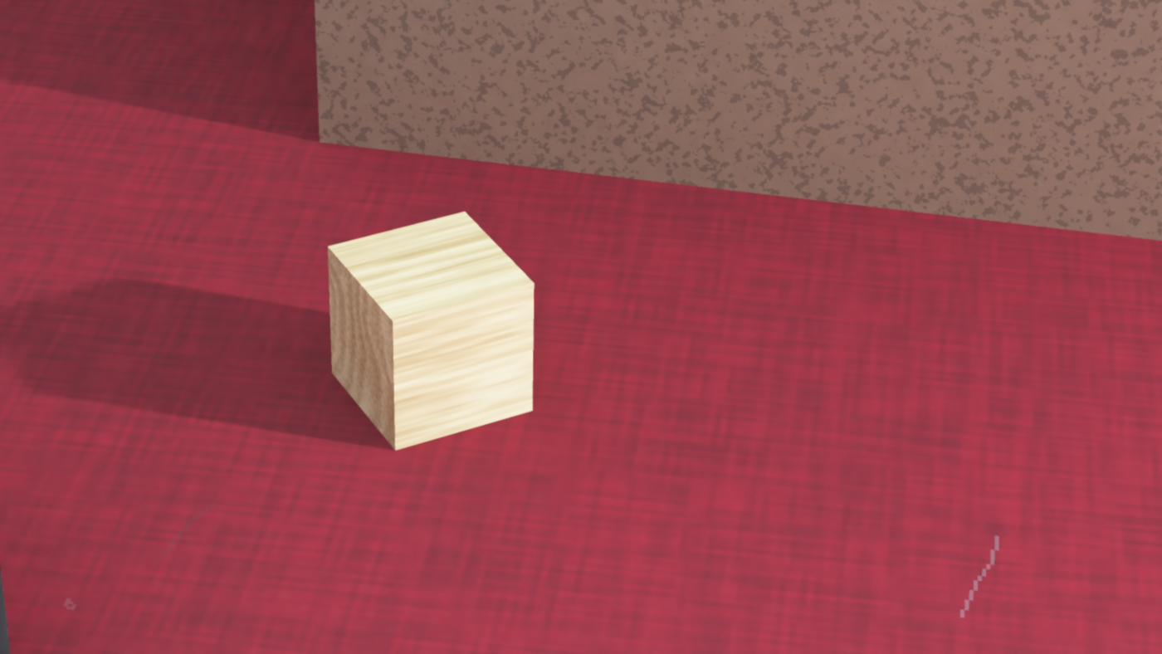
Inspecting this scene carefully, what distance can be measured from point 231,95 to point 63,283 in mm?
76

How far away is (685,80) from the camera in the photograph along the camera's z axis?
0.53 meters

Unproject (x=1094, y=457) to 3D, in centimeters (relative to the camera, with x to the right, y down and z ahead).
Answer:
(8.7, 2.2, 47.1)

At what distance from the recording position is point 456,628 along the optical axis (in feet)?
1.41

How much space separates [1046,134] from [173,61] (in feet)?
0.60

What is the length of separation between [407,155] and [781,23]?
81 millimetres

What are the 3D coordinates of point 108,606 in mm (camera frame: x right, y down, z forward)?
(-73, 43, 433)

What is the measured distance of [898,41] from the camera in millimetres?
519

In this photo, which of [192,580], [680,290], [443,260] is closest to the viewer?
[192,580]

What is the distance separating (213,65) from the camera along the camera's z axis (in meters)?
0.58

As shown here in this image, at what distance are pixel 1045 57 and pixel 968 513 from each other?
101 millimetres

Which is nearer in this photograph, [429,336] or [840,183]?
[429,336]

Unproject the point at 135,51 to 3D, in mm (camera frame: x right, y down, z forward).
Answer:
(-94, -58, 586)

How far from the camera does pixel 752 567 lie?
1.458 ft

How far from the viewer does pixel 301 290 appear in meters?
0.51

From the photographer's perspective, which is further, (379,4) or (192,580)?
(379,4)

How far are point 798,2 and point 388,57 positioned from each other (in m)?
0.08

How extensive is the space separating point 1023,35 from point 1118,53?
0.69 inches

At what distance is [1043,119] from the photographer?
1.712 feet

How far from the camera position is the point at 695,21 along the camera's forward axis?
52.5cm

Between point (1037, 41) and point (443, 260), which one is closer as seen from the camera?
point (443, 260)

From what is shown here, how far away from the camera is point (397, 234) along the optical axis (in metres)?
0.48

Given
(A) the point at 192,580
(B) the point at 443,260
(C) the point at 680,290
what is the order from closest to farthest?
(A) the point at 192,580, (B) the point at 443,260, (C) the point at 680,290
